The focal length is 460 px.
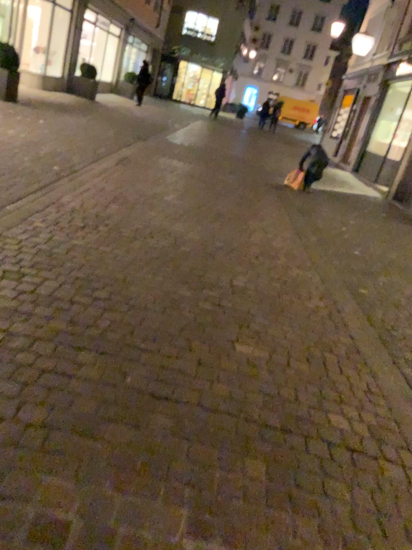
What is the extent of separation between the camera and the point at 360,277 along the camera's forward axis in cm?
462

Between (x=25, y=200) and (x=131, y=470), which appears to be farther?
(x=25, y=200)

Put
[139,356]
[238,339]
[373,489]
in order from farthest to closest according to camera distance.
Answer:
[238,339] → [139,356] → [373,489]

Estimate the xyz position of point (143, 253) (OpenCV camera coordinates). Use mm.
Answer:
(-479, -120, 3576)

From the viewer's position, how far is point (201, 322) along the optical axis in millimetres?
2764

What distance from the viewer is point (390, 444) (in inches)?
86.2

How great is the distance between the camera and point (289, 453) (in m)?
1.91

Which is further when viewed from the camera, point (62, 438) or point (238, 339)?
point (238, 339)

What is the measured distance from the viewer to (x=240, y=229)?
4.92 metres

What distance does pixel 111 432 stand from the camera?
68.4 inches

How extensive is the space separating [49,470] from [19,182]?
3.72 m

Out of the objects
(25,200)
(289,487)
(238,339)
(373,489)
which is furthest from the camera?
(25,200)

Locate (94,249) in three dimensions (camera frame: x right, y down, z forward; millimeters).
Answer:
(-824, -147, 3414)

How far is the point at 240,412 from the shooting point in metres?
2.06

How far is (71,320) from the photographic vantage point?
2.41 metres

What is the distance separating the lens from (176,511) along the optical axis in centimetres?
149

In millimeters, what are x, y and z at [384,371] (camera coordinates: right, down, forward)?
(1136, 651, 2918)

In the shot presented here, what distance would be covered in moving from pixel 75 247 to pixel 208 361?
152 centimetres

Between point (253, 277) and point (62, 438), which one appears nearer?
point (62, 438)

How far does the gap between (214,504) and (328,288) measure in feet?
9.25

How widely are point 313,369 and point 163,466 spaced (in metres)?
1.28

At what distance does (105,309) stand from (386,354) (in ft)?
6.36

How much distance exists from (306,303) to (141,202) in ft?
7.39
